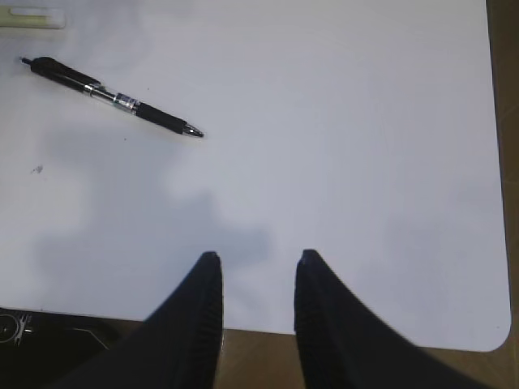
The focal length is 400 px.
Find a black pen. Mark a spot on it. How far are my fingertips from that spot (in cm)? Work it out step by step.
Where the fingertips would meet: pixel (257, 262), depth ≈ 12.1 cm
Black pen: pixel (45, 66), depth ≈ 30.3 cm
Ahead = object depth − fingertip depth = 30.3 − 12.1 = 18.2 cm
Right of the fingertips ≈ -16.1 cm
Down from the fingertips ≈ -11.0 cm
Straight-line distance = √(ahead² + right² + down²) = √(18.2² + (-16.1)² + (-11.0)²) = 26.7 cm
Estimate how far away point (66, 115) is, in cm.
30.6
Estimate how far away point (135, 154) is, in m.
0.309
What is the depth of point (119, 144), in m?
0.309
